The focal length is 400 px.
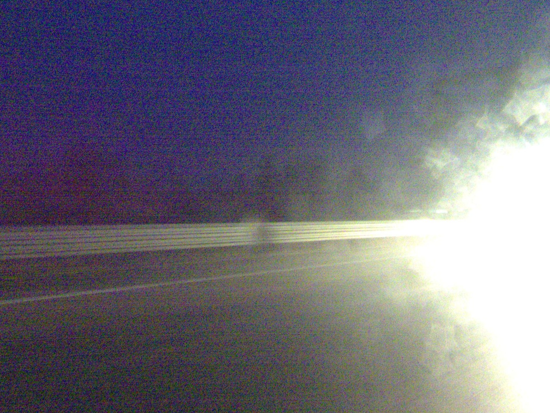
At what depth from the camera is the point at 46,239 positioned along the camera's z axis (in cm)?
995

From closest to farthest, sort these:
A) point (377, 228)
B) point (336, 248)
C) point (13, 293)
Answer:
point (13, 293)
point (336, 248)
point (377, 228)

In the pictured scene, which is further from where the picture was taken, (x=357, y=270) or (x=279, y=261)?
(x=279, y=261)

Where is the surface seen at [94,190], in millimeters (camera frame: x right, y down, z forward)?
(-32653, -2799, 73668)

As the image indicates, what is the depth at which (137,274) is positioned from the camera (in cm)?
1110

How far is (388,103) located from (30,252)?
10770mm

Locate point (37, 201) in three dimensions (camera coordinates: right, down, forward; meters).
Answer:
(-39.95, -0.70, 68.75)

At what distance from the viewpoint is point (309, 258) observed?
40.7 feet

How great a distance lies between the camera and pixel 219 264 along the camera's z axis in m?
12.2

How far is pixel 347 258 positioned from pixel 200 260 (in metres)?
4.52

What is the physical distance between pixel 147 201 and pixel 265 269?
6148 centimetres

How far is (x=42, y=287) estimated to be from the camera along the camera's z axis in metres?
9.87

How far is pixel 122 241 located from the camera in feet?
36.0

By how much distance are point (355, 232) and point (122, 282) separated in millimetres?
9639

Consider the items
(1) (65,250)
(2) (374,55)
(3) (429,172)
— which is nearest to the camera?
(2) (374,55)

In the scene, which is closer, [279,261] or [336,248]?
[279,261]

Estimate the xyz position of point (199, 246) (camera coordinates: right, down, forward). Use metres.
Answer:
(-2.33, 1.22, 12.47)

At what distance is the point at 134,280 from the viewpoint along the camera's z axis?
439 inches

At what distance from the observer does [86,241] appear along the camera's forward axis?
1047cm

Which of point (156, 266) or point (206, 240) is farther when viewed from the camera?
point (206, 240)

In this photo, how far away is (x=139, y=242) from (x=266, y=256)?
4139 mm

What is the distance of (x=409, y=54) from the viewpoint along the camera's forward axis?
1.04 m

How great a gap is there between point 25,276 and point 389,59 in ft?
34.5
